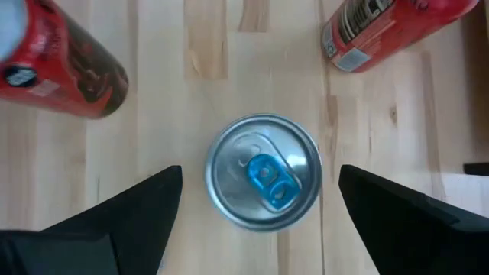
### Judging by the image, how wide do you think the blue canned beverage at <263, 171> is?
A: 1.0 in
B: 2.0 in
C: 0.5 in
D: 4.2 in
B

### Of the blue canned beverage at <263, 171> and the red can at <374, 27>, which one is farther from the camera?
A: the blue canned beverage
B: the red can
B

